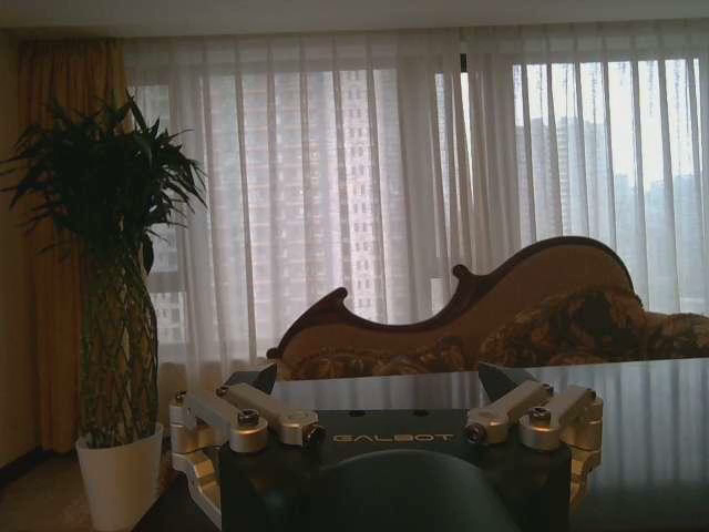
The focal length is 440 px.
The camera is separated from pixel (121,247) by 1.77 m.
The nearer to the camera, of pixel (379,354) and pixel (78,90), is pixel (379,354).
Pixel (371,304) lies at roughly 2.56 m from the camera.
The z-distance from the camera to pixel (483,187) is 2.59 m.
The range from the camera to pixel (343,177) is 2.55 m.
